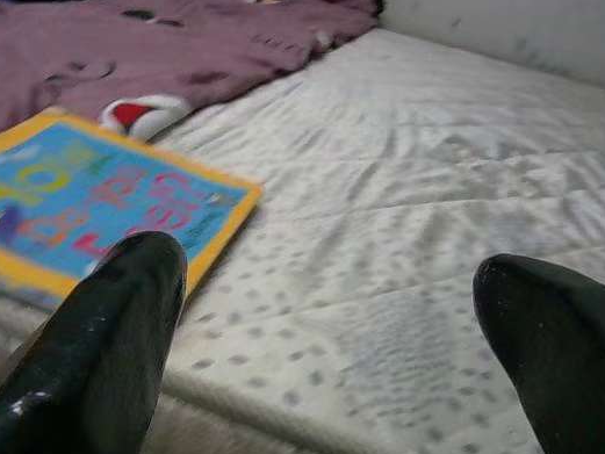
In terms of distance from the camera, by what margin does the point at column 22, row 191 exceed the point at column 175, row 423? ~8.9 cm
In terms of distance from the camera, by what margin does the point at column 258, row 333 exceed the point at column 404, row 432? ~3.7 cm
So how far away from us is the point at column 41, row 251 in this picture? ~26.3 cm
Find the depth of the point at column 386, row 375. ~24.5 cm
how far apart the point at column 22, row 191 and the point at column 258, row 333 ~17.9 cm
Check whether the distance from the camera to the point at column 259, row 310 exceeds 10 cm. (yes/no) yes
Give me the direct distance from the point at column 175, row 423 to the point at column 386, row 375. ~10.7 cm
